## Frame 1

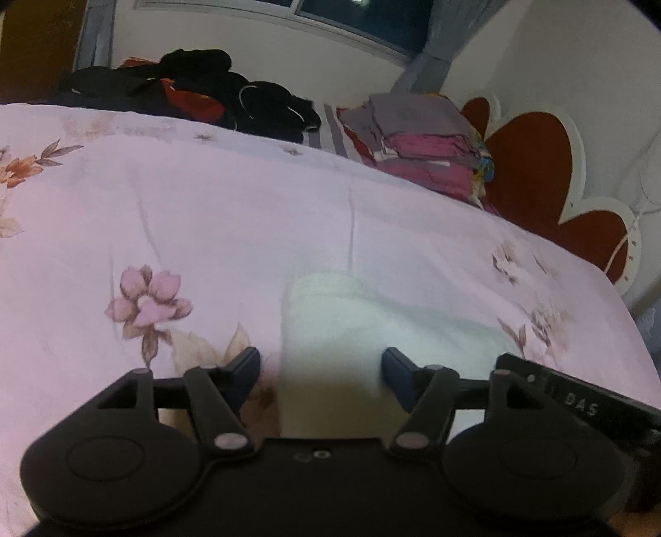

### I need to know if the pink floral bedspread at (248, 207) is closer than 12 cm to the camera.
no

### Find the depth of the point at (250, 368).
about 13.0 cm

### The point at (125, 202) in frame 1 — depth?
about 19.3 cm

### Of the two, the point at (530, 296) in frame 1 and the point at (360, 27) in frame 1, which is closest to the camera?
the point at (530, 296) in frame 1

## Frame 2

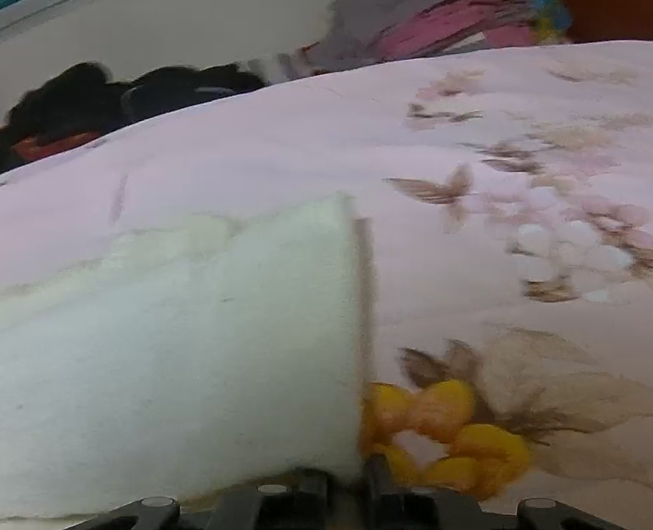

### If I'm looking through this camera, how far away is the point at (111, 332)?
about 21.9 cm

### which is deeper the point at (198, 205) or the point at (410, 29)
the point at (410, 29)

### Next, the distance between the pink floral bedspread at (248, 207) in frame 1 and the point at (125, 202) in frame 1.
about 10.1 cm

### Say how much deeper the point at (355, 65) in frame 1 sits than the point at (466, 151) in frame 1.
about 28.0 cm

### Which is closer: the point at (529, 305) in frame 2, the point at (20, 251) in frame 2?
the point at (529, 305) in frame 2

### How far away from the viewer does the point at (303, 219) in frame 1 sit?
about 25.5 cm

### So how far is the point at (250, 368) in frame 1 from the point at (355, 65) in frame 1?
about 177.7 cm

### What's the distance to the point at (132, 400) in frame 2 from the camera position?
about 18.2 cm

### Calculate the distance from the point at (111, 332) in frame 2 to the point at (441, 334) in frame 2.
about 14.1 cm

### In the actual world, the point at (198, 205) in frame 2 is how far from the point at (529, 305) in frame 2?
about 19.8 cm

